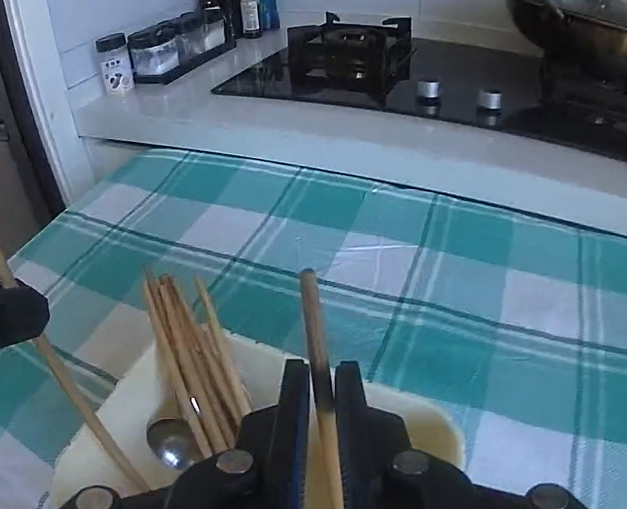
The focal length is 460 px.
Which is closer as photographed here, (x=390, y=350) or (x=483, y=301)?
(x=390, y=350)

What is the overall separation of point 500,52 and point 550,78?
0.847 feet

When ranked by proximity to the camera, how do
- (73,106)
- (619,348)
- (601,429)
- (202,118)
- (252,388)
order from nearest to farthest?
(252,388) → (601,429) → (619,348) → (202,118) → (73,106)

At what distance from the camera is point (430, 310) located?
391 mm

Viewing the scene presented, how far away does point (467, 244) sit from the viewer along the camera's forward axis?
17.82 inches

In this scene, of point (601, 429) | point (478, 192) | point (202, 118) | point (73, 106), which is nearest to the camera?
point (601, 429)

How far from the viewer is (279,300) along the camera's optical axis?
1.358 feet

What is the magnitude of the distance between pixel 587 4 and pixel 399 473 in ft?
2.22

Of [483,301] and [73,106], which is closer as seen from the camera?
[483,301]

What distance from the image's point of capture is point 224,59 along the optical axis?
2.748ft

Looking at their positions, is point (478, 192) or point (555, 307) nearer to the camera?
point (555, 307)

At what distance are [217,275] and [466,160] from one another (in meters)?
0.30

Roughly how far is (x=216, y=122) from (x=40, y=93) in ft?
1.09

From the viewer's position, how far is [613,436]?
0.900 feet

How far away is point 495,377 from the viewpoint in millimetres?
333

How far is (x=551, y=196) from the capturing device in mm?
455

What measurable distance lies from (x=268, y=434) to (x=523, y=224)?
1.490ft

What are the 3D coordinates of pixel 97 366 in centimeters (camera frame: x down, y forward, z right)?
(9.8, 36.1, -19.0)

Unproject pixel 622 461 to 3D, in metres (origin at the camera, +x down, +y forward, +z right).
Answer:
(0.156, 0.257, 0.232)

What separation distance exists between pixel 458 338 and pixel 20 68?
0.75 metres

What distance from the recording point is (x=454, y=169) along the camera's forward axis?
0.49 meters

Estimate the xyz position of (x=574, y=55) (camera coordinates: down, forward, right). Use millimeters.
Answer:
(-280, 516, 365)

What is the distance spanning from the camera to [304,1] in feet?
3.23
